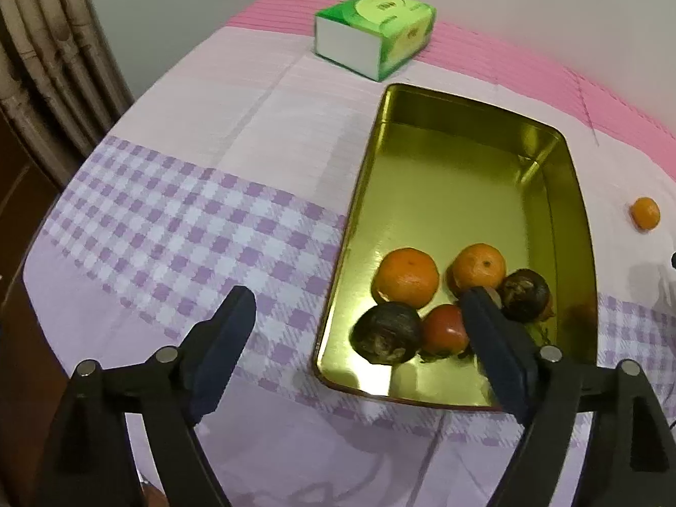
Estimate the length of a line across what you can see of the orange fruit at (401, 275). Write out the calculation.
True size ≈ 3.9 cm
Edge pixels: (377, 270), (438, 283)
Size in the image = √((438 − 377)² + (283 − 270)²) = 62 px
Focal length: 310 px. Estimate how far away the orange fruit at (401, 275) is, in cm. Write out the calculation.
Depth = focal length × true size / size in the image = 310 × 3.9 / 62 = 19.5 cm
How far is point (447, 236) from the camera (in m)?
0.230
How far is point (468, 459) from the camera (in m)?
0.145
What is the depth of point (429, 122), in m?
0.277
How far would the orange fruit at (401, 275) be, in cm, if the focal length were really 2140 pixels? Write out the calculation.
Depth = focal length × true size / size in the image = 2140 × 3.9 / 62 = 134.6 cm
